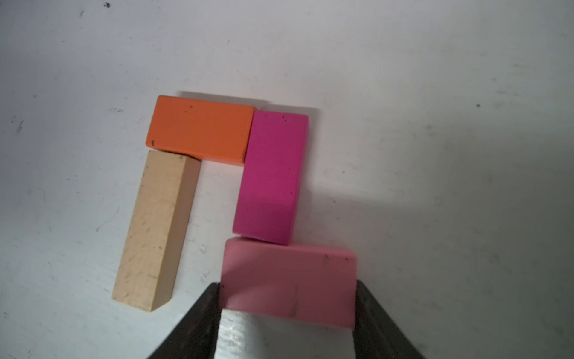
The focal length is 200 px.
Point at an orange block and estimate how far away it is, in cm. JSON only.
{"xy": [200, 129], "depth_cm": 10.9}
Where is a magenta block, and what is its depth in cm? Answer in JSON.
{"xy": [270, 177], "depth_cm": 9.8}
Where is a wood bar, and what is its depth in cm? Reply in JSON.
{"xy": [155, 229], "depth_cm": 10.5}
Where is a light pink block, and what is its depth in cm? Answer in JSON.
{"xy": [288, 273], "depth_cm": 8.9}
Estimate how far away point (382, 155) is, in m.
0.105
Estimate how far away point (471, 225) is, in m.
0.094
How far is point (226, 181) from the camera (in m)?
0.117
